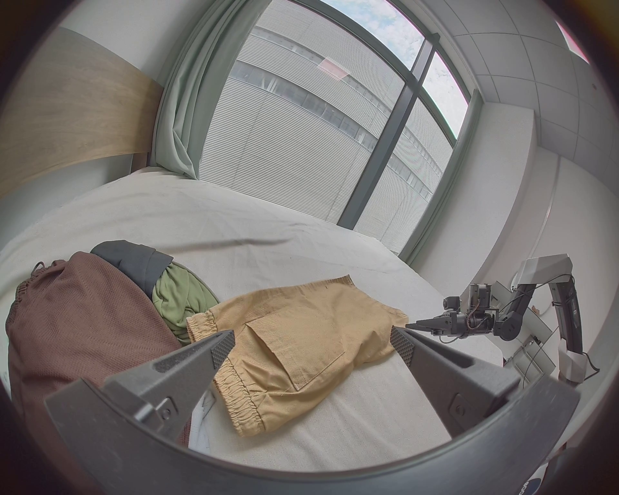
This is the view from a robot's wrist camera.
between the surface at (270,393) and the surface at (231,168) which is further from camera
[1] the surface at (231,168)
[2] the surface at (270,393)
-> 1
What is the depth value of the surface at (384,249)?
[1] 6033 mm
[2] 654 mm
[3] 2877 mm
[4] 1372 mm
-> 4
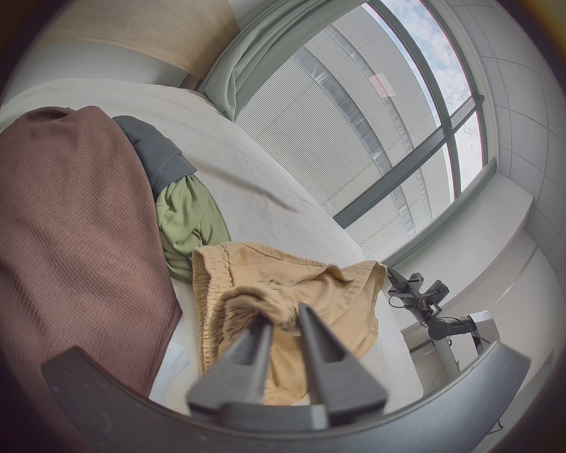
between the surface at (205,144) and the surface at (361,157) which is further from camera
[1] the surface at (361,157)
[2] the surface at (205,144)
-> 1
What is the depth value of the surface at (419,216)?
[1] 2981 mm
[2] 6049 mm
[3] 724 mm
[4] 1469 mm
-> 4
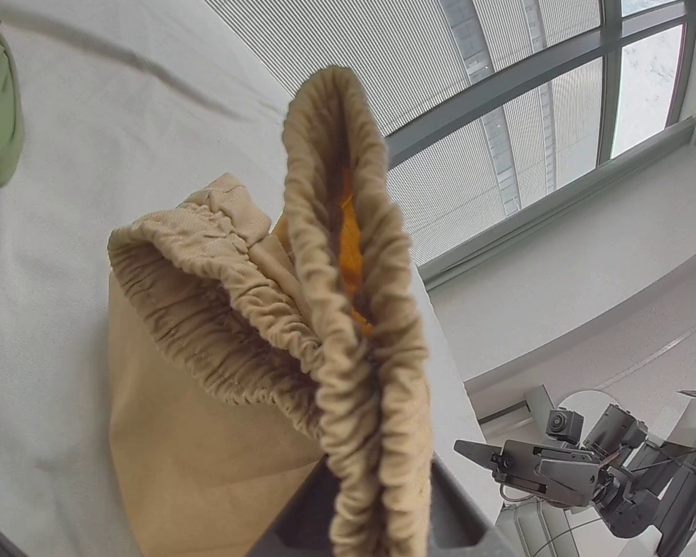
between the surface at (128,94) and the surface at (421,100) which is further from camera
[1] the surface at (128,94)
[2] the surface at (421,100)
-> 2
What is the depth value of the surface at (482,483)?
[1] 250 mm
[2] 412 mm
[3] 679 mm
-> 3
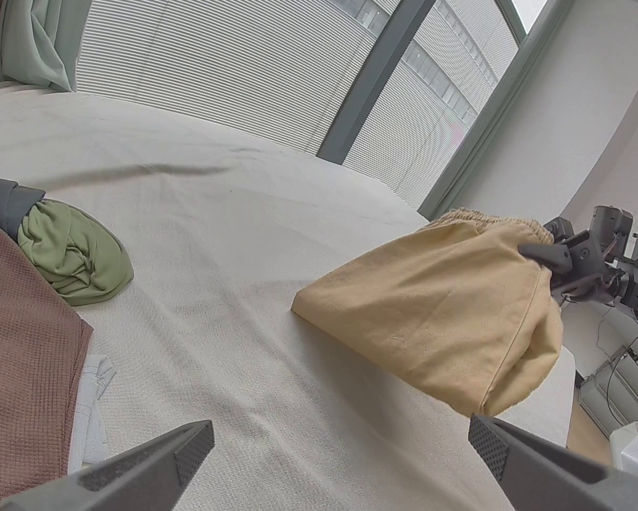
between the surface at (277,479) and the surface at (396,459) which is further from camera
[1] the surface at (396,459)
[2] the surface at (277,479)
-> 1
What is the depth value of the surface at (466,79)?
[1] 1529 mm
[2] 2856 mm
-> 1
